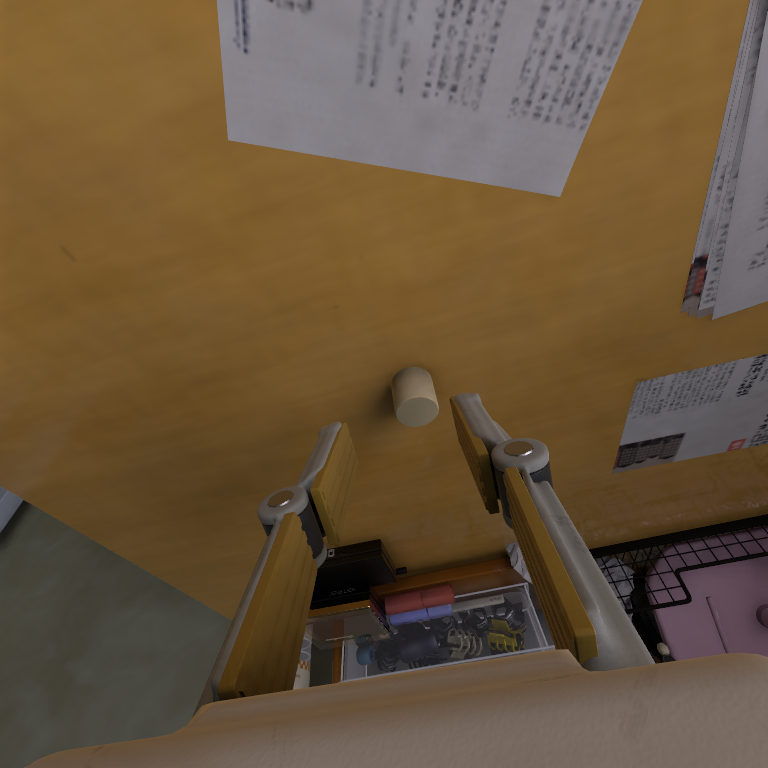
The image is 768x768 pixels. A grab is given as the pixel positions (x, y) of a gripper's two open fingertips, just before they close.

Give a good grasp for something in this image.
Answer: [[375, 395], [450, 381]]

